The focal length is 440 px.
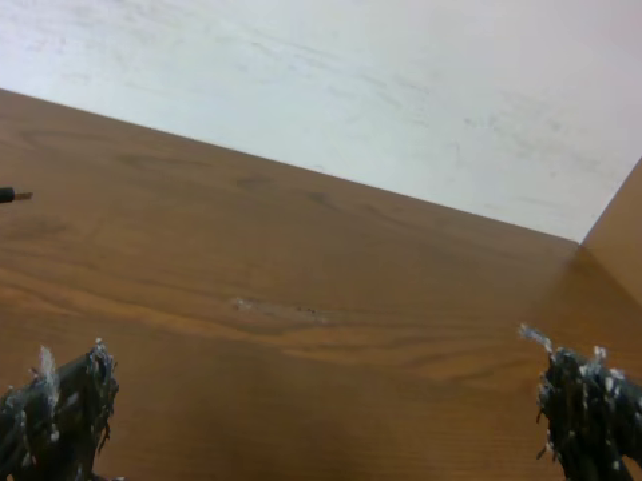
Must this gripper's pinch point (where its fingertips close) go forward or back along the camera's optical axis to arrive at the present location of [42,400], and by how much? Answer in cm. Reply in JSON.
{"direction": "back", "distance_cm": 2.2}

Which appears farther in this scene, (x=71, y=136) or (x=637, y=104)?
(x=637, y=104)

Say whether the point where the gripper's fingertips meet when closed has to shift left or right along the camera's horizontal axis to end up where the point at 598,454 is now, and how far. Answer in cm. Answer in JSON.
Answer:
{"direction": "right", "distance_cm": 5.3}

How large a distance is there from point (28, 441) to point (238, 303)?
28.6 cm

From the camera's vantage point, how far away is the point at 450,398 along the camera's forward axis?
33.9 cm

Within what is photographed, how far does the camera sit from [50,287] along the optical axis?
1.009 ft

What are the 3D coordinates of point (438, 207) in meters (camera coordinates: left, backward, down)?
(-0.177, -0.657, -0.049)

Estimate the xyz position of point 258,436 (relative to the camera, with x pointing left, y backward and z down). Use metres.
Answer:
(0.038, -0.264, 0.119)

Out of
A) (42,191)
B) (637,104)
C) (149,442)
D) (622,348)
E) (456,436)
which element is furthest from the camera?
(637,104)

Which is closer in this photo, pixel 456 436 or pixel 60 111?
pixel 456 436

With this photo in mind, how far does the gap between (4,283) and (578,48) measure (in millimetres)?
671

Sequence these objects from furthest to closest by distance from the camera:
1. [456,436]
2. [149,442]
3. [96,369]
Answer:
1. [456,436]
2. [149,442]
3. [96,369]

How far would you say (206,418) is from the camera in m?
0.263

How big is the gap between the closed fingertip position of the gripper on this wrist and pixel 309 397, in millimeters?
218

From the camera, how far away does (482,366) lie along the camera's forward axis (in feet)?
1.254

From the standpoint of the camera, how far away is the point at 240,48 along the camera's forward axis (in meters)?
0.534

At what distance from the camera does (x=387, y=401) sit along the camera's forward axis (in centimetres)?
31.7

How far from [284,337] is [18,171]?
1.003 feet

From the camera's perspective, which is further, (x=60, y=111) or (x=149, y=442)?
(x=60, y=111)

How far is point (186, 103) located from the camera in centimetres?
56.6

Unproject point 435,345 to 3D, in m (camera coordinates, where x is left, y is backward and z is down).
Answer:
(-0.102, -0.386, 0.093)

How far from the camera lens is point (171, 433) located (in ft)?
0.817

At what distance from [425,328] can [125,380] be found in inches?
10.18

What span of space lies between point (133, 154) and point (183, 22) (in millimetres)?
170

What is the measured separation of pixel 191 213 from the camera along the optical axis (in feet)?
1.452

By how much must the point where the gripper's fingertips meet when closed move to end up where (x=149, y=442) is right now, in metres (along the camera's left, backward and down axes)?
(0.095, -0.146, 0.079)

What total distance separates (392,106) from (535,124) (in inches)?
8.20
